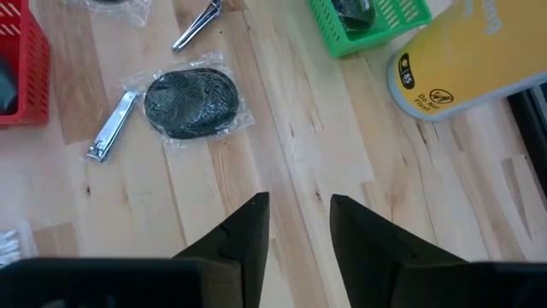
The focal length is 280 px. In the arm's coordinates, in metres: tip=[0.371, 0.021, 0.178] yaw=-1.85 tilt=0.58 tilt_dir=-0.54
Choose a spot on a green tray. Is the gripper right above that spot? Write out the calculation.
Green tray: at (402, 14)
Where the gripper would land: (252, 207)
Error right in the picture ~ 0.170 m
Error up in the picture ~ 0.228 m
Picture right, in the arm's axes = (cos(yaw), sin(yaw)) = (cos(-1.85), sin(-1.85)) = (-0.276, -0.961)
Picture up, in the arm's axes = (-sin(yaw), cos(yaw)) = (0.961, -0.276)
Move = error right * picture right + error up * picture up = 0.170 * (-0.276, -0.961) + 0.228 * (0.961, -0.276) = (0.172, -0.226) m
Target = tip + move = (0.371, 0.021) + (0.172, -0.226) = (0.543, -0.205) m
Length of the move = sqrt(0.172**2 + (-0.226)**2) = 0.284 m
Lined up (within 0.02 m)? 0.284 >= 0.02, so no
